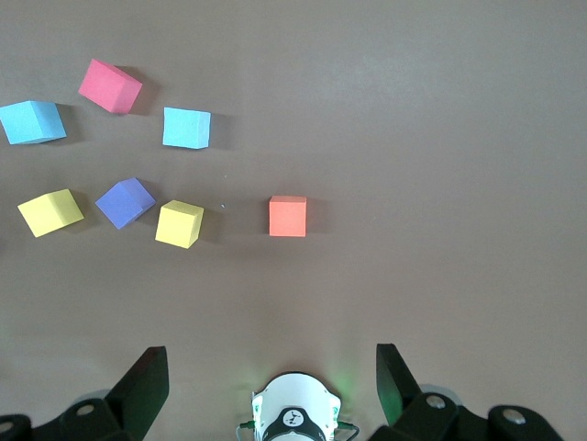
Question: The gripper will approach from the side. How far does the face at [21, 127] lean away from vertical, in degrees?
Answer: 88 degrees.

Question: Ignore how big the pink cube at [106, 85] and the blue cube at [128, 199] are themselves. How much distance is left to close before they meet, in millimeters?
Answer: 110 mm.

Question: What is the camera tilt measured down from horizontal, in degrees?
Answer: 75 degrees.

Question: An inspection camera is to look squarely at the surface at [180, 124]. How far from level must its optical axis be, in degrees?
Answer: 89 degrees.

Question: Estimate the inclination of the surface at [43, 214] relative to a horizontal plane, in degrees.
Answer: 2 degrees.

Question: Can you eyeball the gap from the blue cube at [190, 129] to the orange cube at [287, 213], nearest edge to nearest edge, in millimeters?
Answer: 139 mm.

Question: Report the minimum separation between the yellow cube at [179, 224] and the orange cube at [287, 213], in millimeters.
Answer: 126 mm.

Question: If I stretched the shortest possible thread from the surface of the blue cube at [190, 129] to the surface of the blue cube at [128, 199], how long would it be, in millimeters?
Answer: 100 mm.

